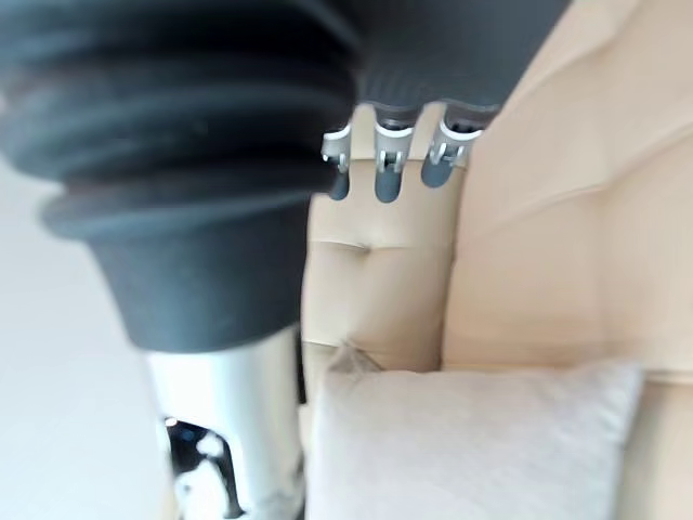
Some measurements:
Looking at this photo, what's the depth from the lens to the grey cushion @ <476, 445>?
~0.282 meters
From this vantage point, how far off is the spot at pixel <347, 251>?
~0.655 meters
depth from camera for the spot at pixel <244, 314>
~0.072 meters
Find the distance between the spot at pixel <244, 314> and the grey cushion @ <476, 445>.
~0.289 meters
